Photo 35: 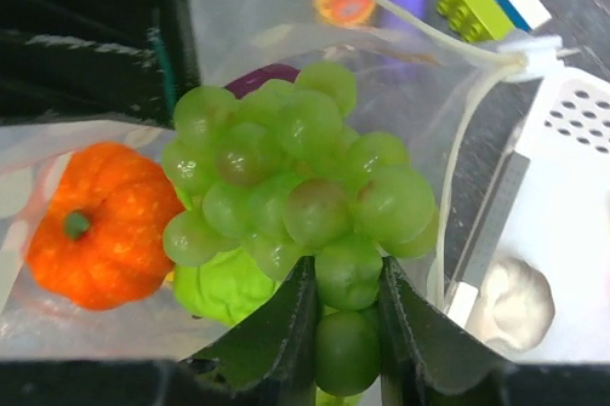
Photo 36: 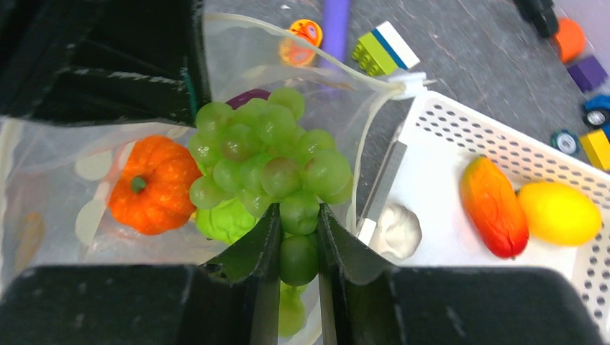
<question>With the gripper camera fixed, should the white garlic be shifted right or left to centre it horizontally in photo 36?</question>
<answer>left</answer>
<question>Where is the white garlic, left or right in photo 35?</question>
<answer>right</answer>
